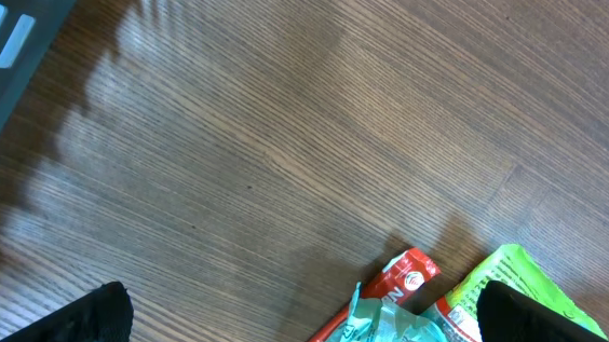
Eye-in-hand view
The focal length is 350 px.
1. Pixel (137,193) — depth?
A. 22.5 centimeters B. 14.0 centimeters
A
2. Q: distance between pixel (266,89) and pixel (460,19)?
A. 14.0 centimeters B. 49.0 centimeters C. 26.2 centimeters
A
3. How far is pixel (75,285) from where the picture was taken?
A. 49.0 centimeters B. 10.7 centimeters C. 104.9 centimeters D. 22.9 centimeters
D
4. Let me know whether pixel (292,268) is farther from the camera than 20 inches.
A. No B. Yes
A
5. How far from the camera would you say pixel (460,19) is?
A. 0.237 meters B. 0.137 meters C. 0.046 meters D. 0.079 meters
A
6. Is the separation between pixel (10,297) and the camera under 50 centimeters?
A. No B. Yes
B
